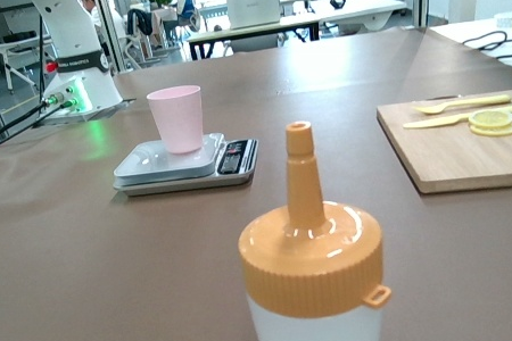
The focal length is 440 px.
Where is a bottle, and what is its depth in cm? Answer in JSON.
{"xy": [310, 252], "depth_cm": 14.9}
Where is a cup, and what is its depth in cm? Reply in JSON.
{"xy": [175, 106], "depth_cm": 59.7}
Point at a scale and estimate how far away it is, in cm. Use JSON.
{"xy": [221, 163], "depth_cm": 63.3}
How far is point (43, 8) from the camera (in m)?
1.034
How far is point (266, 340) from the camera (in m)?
0.171
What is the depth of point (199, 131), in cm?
64.3
